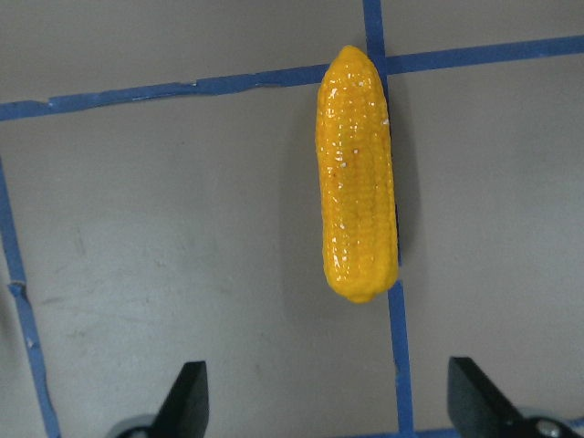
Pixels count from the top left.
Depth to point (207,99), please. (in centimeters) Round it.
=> Looks like 25 centimeters.
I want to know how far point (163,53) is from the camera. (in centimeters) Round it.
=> Point (163,53) sits about 24 centimeters away.
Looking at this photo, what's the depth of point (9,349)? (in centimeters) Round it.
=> Roughly 27 centimeters.
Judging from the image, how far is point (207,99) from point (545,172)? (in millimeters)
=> They're about 204 millimeters apart.
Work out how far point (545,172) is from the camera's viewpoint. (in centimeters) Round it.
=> Depth: 25 centimeters.
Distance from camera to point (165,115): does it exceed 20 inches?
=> no
